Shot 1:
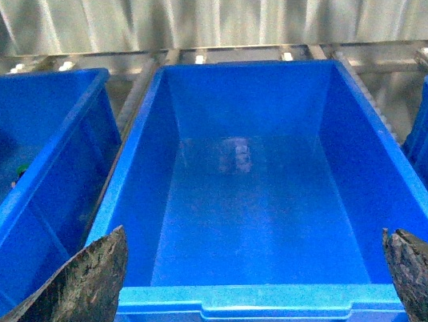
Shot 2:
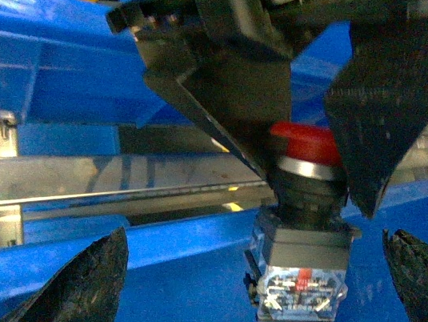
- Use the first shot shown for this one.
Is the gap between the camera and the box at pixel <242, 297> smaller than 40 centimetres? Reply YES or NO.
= YES
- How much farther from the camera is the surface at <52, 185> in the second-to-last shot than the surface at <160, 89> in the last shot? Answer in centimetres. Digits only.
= 30.2
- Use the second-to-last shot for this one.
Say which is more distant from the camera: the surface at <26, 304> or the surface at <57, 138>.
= surface at <57, 138>
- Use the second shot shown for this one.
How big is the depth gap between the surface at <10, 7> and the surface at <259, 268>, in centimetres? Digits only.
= 2.3
